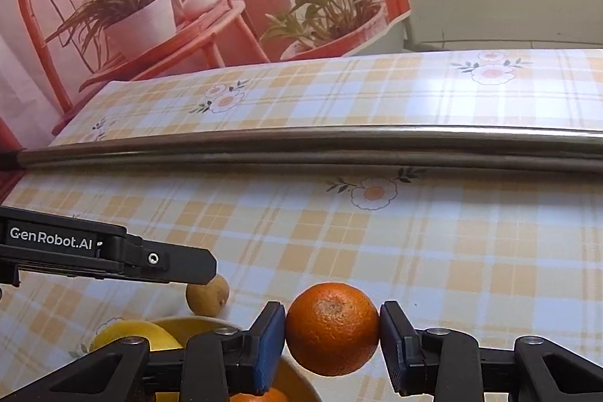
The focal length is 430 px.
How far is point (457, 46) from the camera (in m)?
1.281
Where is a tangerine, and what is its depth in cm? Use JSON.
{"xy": [331, 322], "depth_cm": 13.0}
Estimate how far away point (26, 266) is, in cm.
13.9
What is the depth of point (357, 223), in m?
0.273
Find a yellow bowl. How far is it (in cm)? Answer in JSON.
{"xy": [289, 382], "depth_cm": 18.6}
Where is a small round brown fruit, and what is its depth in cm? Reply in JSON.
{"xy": [206, 299], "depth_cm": 22.9}
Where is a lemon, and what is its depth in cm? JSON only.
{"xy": [158, 338], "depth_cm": 19.6}
